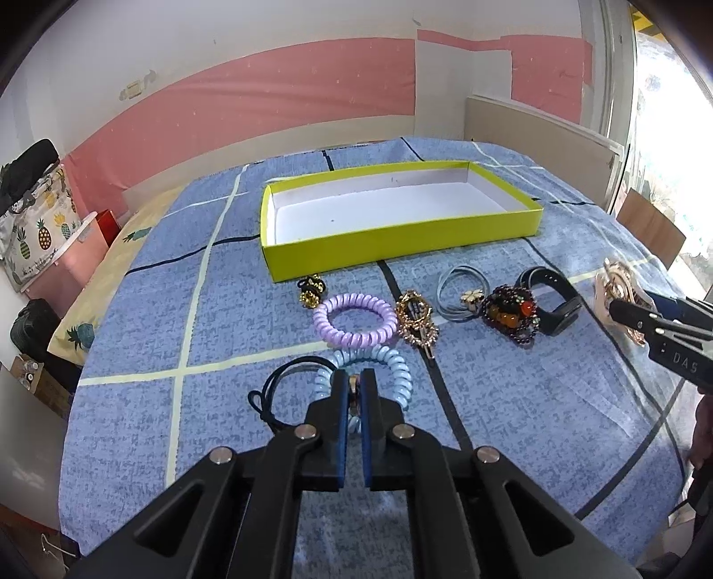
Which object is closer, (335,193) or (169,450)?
(169,450)

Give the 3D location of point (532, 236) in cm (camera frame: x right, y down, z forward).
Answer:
(19.5, -7.6, 24.4)

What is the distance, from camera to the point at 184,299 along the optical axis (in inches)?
8.26

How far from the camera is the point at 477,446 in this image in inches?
4.55

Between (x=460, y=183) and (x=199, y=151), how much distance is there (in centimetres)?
138.5

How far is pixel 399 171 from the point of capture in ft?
1.042

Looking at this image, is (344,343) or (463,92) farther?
(463,92)

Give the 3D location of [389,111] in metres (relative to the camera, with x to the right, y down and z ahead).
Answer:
(0.192, -1.014, 1.156)

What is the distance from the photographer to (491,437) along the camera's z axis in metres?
0.118

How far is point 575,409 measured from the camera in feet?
0.385

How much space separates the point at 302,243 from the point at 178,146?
1469 mm

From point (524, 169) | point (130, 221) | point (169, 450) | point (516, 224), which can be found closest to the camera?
point (169, 450)

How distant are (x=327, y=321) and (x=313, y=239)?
6.4 centimetres

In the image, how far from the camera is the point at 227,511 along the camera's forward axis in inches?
1.78

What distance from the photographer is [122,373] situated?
0.157 m

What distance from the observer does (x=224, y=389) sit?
150 mm

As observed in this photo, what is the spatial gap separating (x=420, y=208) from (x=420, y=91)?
1316 mm
